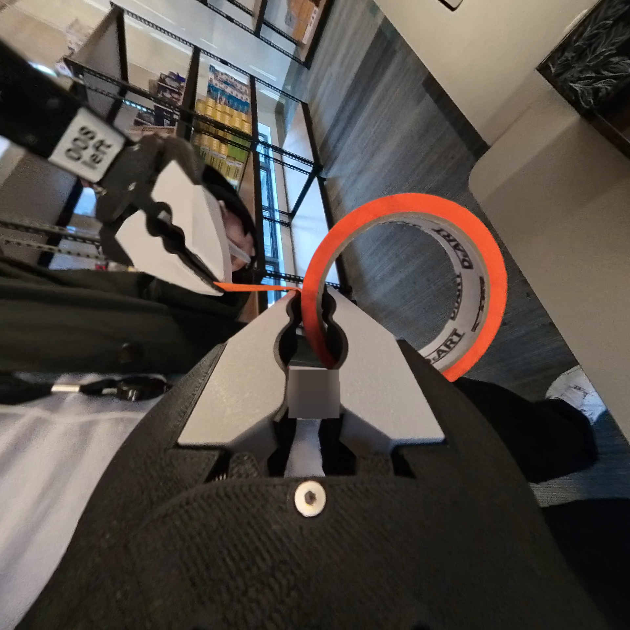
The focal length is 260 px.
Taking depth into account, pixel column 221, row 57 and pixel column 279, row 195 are 6.7 feet apart.
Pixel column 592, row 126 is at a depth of 0.7 feet.
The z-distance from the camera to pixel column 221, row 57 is 10.9 feet.
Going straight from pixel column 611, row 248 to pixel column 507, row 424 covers 1.4 feet.
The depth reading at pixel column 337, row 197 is 7.0 feet.
